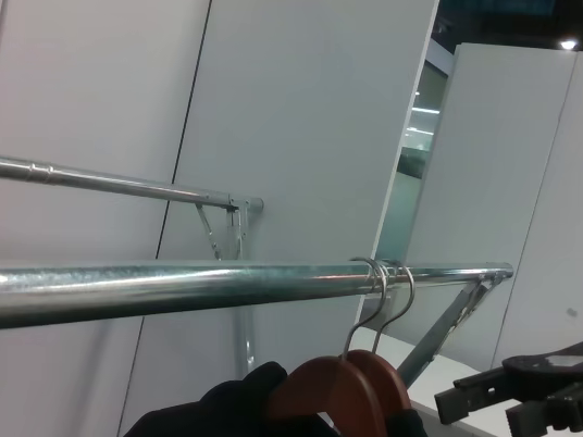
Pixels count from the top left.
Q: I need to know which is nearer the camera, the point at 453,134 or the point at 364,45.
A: point at 364,45
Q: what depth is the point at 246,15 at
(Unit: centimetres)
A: 113.9
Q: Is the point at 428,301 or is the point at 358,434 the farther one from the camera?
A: point at 428,301
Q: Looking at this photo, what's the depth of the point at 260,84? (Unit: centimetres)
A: 112.8
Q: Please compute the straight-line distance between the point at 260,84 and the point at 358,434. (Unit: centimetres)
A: 75.0
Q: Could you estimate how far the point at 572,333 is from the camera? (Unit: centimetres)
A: 208.0
